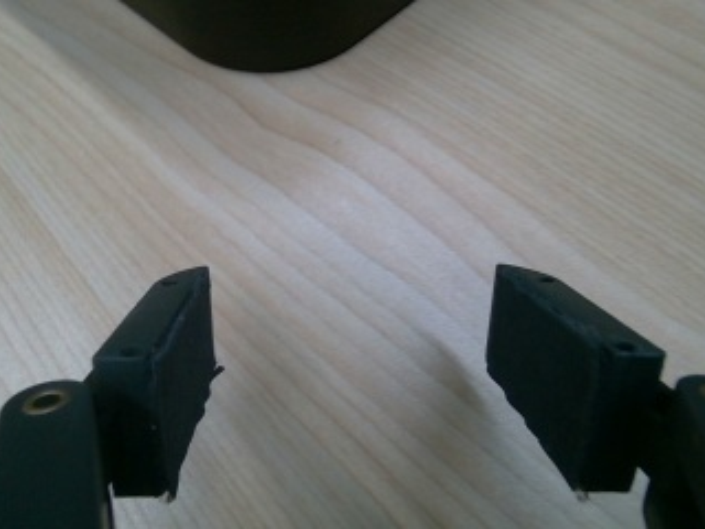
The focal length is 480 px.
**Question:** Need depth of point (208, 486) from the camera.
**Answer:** Somewhere near 10.3 centimetres.

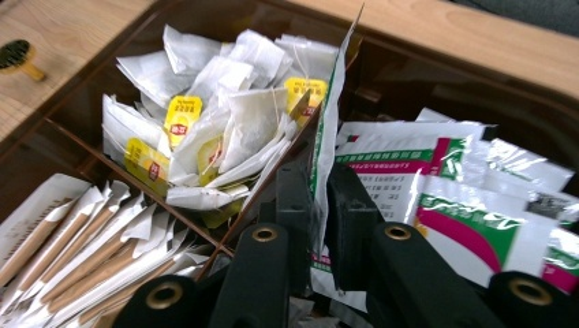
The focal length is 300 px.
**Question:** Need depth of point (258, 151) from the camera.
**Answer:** Somewhere near 15.0 centimetres.

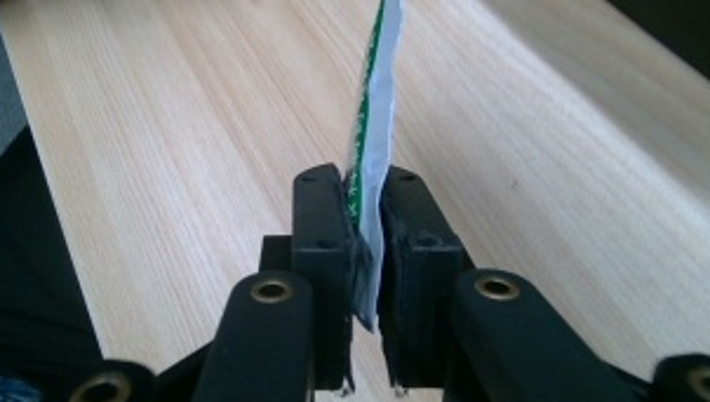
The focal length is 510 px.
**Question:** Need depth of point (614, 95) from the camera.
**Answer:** Somewhere near 18.2 centimetres.

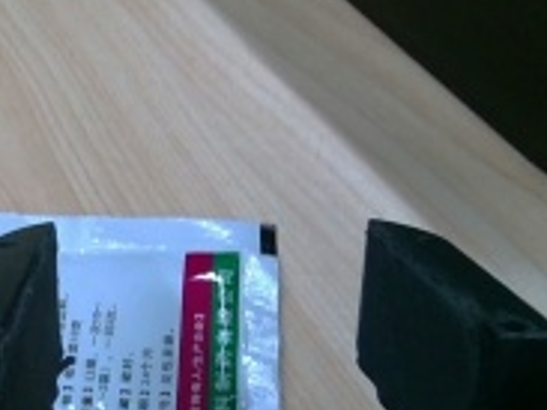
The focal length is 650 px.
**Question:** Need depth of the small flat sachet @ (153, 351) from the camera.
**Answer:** Somewhere near 14.8 centimetres.

